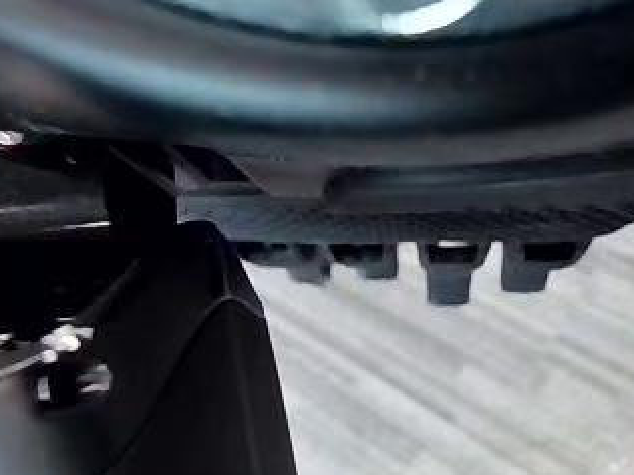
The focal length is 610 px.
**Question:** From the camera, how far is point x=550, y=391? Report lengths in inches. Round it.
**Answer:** 23

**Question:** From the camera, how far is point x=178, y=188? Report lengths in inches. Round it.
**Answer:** 3

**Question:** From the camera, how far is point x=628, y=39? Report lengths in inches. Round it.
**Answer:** 2

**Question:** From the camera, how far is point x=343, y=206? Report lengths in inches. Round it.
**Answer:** 3

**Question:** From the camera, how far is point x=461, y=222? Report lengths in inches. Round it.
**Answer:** 3

